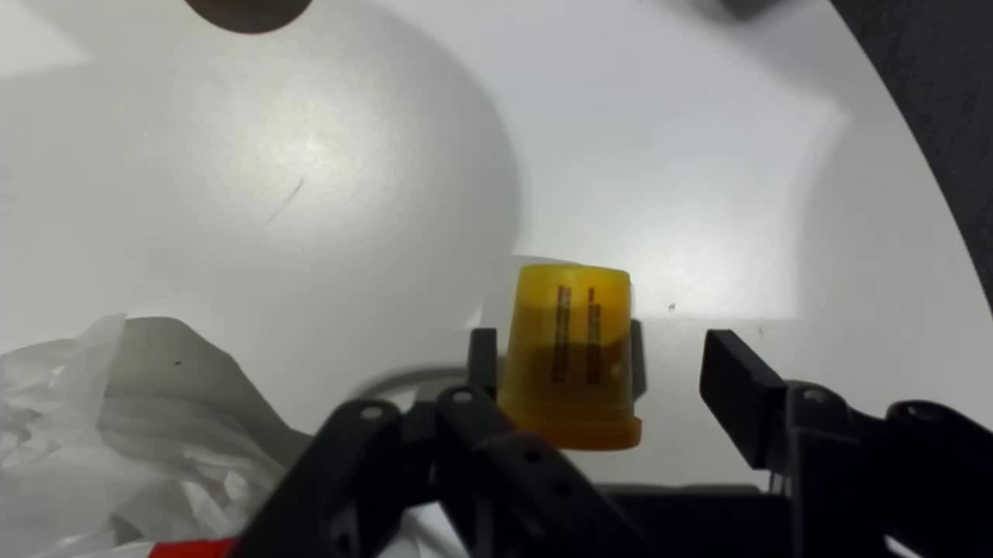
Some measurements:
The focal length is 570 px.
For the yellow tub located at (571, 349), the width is 0.039 m.
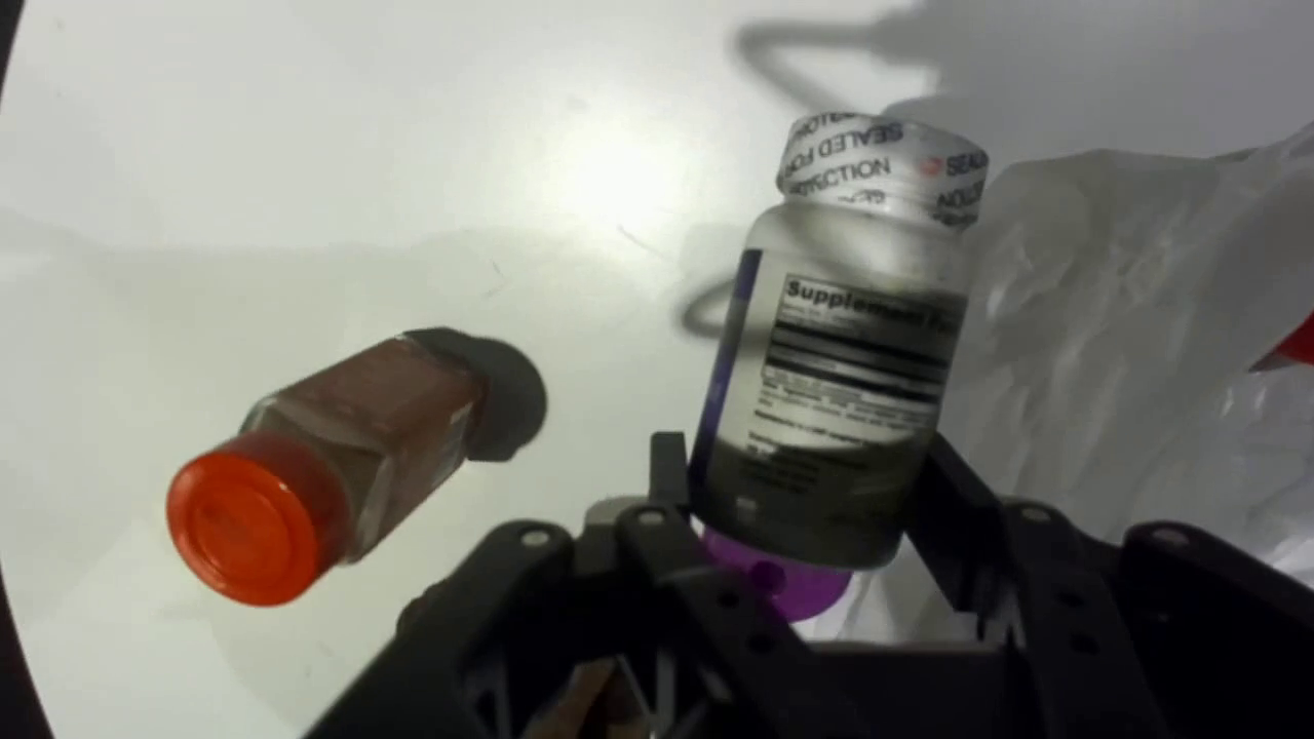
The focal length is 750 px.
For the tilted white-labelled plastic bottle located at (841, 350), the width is 0.044 m.
